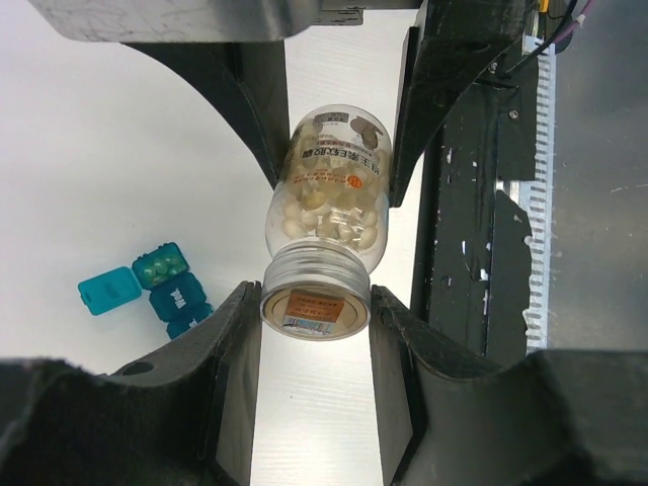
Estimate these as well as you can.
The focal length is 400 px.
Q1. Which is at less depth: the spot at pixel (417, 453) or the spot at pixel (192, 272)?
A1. the spot at pixel (417, 453)

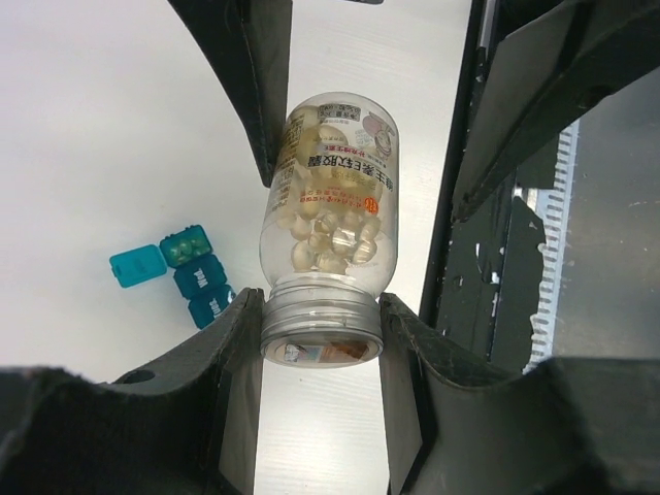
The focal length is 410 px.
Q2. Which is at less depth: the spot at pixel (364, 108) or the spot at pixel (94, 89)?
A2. the spot at pixel (364, 108)

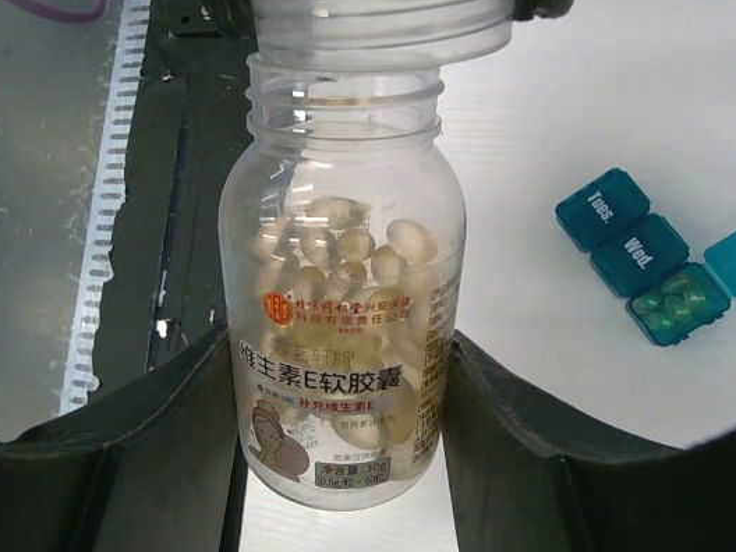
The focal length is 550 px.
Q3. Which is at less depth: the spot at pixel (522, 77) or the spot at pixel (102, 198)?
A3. the spot at pixel (522, 77)

